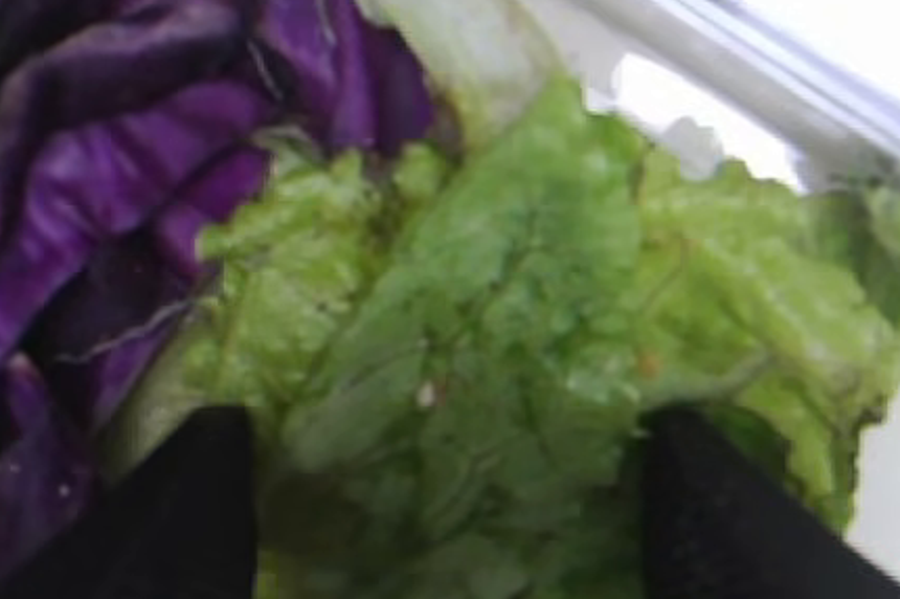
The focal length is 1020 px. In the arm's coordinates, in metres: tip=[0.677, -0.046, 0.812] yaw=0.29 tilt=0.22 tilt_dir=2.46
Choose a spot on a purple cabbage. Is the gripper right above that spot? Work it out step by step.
Purple cabbage: at (9, 156)
Spot straight below the gripper: (450, 490)
Error right in the picture: about -0.055 m
Error up in the picture: about 0.037 m
Picture right, in the arm's axes = (cos(yaw), sin(yaw)) = (cos(0.29), sin(0.29)) = (0.958, 0.286)
Picture up, in the arm's axes = (-sin(yaw), cos(yaw)) = (-0.286, 0.958)
Move = error right * picture right + error up * picture up = -0.055 * (0.958, 0.286) + 0.037 * (-0.286, 0.958) = (-0.063, 0.020) m
Goal = tip + move = (0.677, -0.046) + (-0.063, 0.020) = (0.614, -0.026) m
Distance to move = sqrt((-0.063)^2 + 0.020^2) = 0.066 m
Lined up (within 0.02 m)? 0.066 >= 0.02, so no
